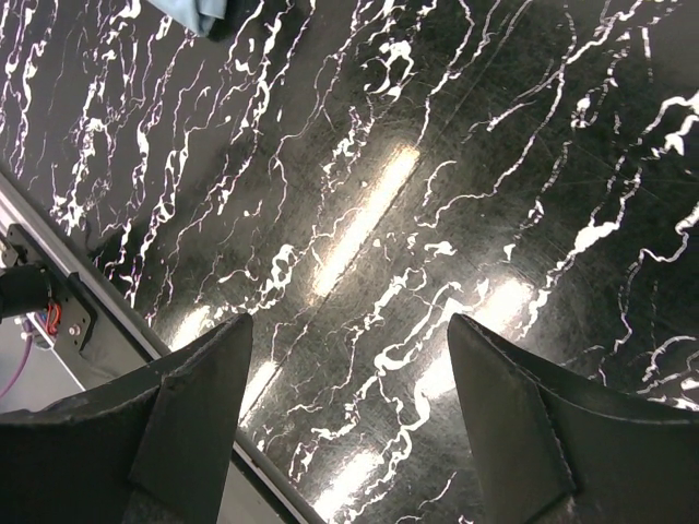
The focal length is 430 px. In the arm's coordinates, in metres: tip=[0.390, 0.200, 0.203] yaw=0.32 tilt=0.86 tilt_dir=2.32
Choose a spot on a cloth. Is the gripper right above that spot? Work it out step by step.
Cloth: pixel (198, 15)
Going straight down, the gripper lands at: (463, 265)
Offset right in the picture ≈ -0.232 m
Offset up in the picture ≈ 0.218 m
Picture right, in the arm's axes = (cos(yaw), sin(yaw)) = (cos(0.32), sin(0.32)) = (0.949, 0.315)
Picture up, in the arm's axes = (-sin(yaw), cos(yaw)) = (-0.315, 0.949)
Move = offset right × picture right + offset up × picture up = -0.232 × (0.949, 0.315) + 0.218 × (-0.315, 0.949) = (-0.289, 0.134) m
New position = tip + move = (0.390, 0.200) + (-0.289, 0.134) = (0.101, 0.334) m
Distance to move = √((-0.289)² + 0.134²) = 0.319 m
Lined up (within 0.02 m)? 0.319 ≥ 0.02, so no
